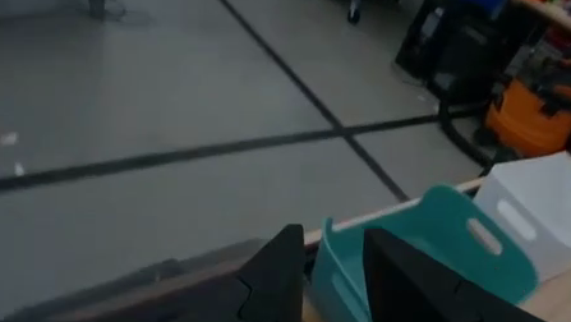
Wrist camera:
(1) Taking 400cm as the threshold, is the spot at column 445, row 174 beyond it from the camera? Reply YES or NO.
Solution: NO
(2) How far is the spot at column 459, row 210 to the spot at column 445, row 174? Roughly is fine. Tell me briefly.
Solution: 188cm or so.
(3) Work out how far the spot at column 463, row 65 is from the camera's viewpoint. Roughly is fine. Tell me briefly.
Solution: 277cm or so.
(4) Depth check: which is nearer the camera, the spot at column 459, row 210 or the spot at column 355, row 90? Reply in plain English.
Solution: The spot at column 459, row 210, by the look of it.
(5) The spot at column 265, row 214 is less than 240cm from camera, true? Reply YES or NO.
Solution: YES
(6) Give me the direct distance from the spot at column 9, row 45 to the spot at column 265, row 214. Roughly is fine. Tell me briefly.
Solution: roughly 147cm
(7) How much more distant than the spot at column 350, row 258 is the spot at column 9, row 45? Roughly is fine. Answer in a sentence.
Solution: The spot at column 9, row 45 sits 156cm further back.
